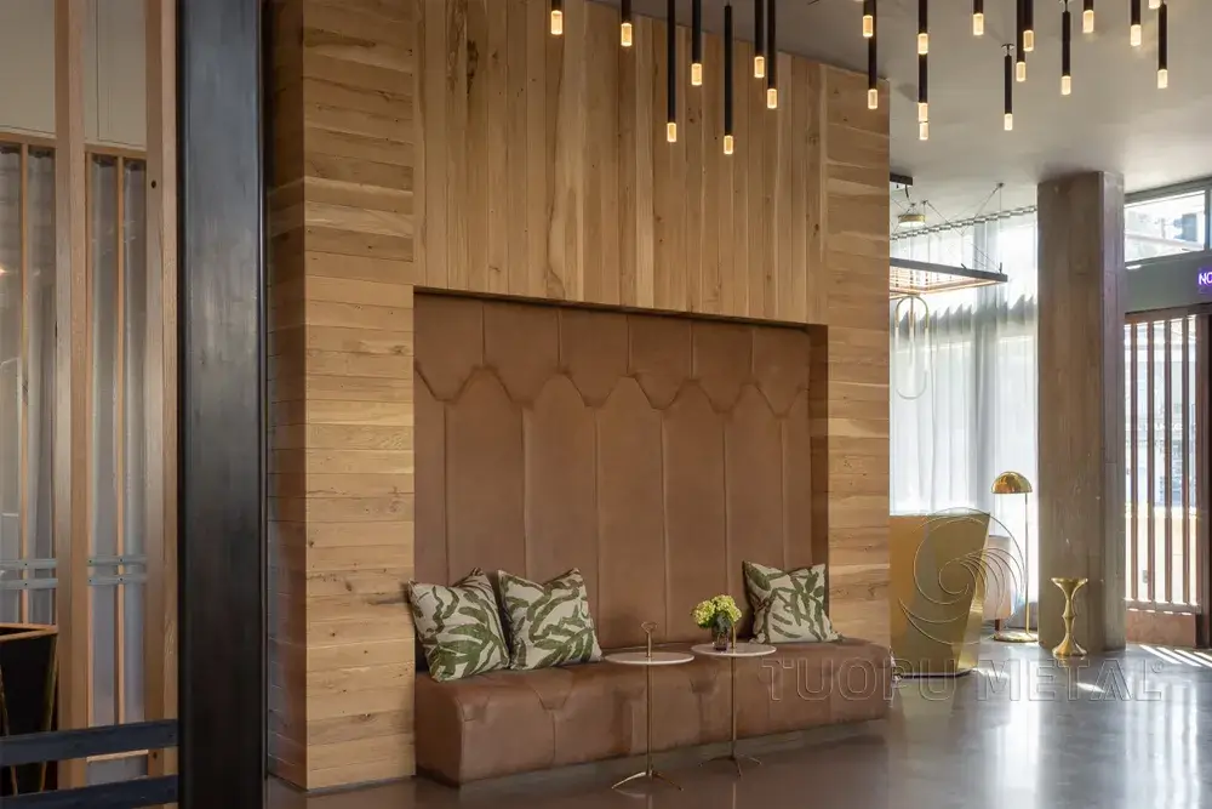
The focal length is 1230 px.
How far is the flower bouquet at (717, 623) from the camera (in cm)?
553.5
